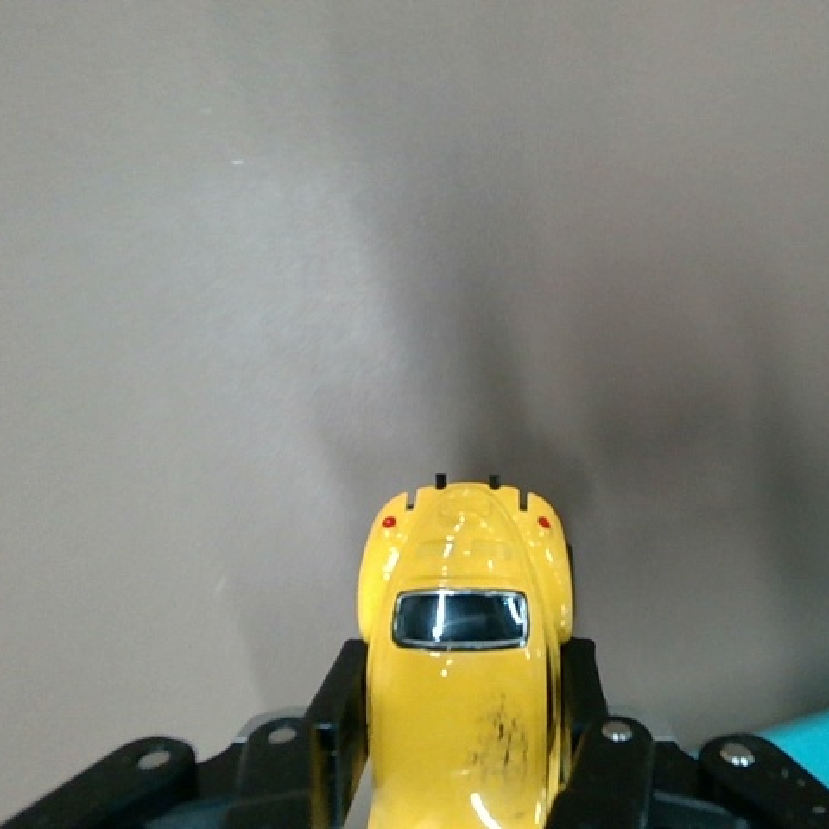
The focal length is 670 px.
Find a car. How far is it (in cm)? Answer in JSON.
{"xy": [463, 605], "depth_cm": 13.5}
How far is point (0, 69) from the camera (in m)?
0.208
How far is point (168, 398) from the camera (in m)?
0.227
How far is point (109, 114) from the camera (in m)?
0.213
